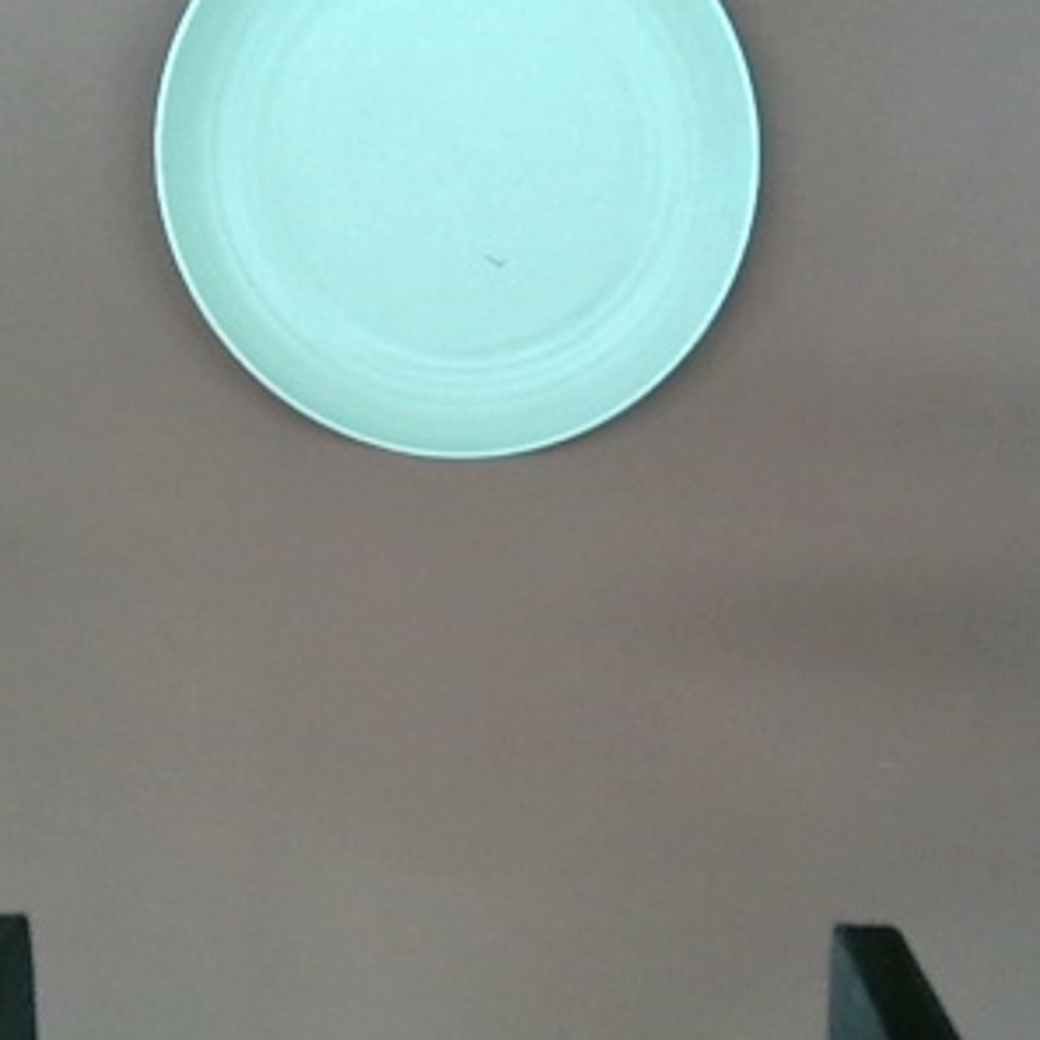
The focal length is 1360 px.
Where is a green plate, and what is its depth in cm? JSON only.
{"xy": [456, 152], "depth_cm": 52.1}
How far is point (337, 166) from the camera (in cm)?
52.1
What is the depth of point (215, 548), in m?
0.57
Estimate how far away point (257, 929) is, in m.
0.61
